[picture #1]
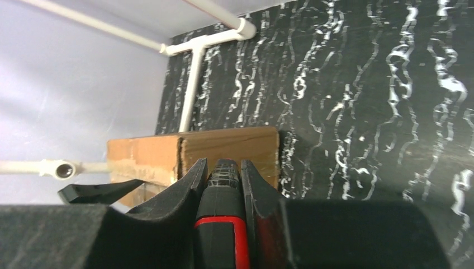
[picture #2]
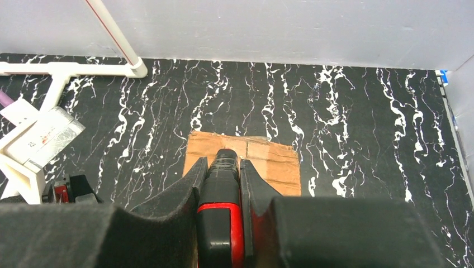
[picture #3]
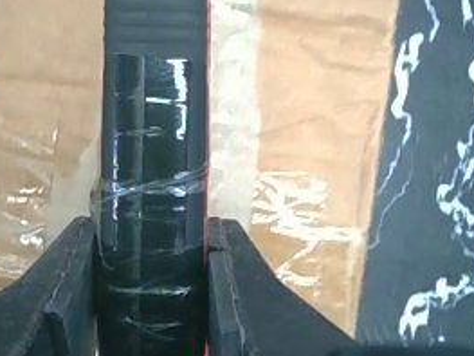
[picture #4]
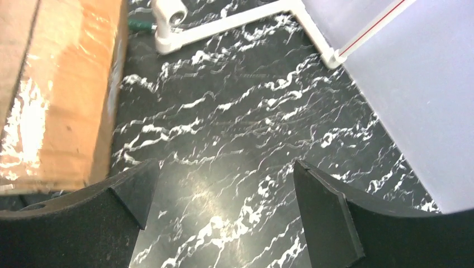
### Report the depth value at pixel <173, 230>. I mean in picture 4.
42.7cm.

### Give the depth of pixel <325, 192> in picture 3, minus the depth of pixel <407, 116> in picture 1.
-8.2cm.

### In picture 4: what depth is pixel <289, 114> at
55.8cm.

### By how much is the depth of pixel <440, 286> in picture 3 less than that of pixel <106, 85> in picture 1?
29.8cm.

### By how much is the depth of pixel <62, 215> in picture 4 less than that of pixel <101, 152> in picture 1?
74.0cm.

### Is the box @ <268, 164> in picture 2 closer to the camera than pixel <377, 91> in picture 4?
Yes.

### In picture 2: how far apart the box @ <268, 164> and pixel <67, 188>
18.0cm.

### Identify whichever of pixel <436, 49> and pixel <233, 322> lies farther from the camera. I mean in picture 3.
Pixel <436, 49>.

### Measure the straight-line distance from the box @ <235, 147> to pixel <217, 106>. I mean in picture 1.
27.0cm.

